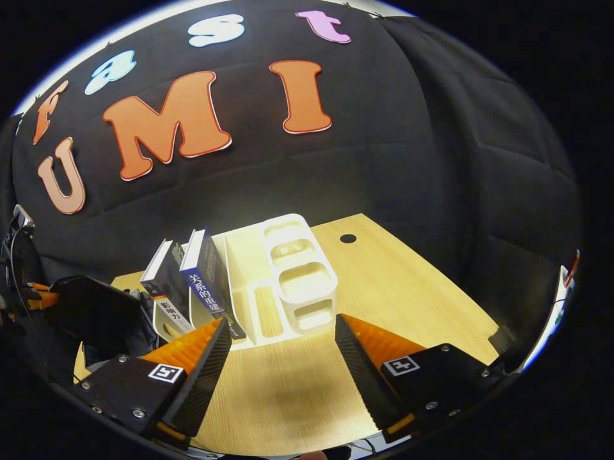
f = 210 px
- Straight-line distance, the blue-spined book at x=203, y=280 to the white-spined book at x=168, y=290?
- 7.0 centimeters
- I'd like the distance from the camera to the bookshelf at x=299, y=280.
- 37.0 centimeters
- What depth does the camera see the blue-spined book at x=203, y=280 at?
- 28.2 centimeters
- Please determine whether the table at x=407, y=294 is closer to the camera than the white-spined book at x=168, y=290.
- no
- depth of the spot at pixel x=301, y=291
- 34.9 centimeters
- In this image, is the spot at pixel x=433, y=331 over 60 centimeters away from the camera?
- no
